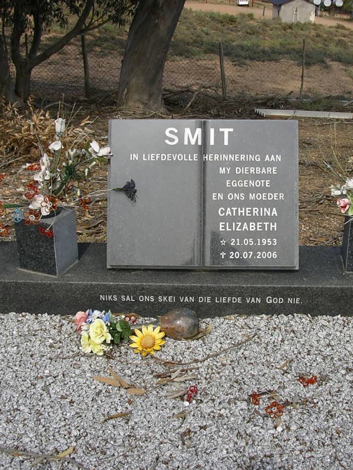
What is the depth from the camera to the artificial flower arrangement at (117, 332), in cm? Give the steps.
Edges: (75, 330), (164, 331)
Real size parallel to the image plane ≈ 27.9 cm
Size in the image = √((164 − 75)² + (331 − 330)²) = 89 px
Focal length ≈ 690 px
Depth = focal length × real size / size in the image = 690 × 27.9 / 89 = 216.3 cm
